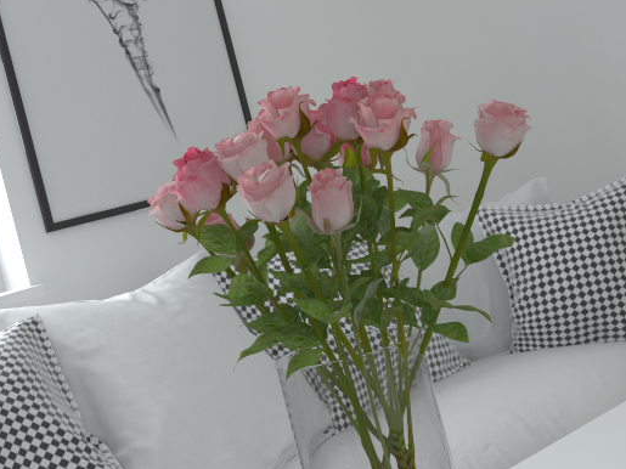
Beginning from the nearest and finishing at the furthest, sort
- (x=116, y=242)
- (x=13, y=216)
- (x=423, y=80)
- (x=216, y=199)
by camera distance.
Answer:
(x=216, y=199), (x=13, y=216), (x=116, y=242), (x=423, y=80)

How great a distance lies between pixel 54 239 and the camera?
265 centimetres

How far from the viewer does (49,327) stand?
7.33 feet

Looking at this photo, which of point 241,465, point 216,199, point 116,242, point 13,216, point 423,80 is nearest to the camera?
point 216,199

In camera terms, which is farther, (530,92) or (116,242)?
(530,92)

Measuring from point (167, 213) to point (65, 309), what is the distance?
1144 mm

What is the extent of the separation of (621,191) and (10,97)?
5.02 ft

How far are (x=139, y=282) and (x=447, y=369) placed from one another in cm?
82

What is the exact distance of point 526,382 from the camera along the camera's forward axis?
7.82 ft

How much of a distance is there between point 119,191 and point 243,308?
0.53 metres

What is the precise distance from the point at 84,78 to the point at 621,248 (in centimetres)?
141

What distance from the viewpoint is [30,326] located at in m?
2.22

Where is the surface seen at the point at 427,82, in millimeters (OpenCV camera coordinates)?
(382, -512, 3626)

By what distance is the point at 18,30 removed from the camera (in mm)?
2647

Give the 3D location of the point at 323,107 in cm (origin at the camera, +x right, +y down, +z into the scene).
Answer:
(1, -13, 114)

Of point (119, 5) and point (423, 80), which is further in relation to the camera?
point (423, 80)

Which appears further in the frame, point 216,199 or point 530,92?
point 530,92

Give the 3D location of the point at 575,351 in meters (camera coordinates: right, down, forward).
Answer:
(0.61, 0.27, 2.58)

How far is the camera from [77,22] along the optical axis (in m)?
2.76

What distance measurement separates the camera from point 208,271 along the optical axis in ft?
3.65

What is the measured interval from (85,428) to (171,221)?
1.10 meters

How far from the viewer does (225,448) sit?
216cm

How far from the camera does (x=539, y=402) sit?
227 cm
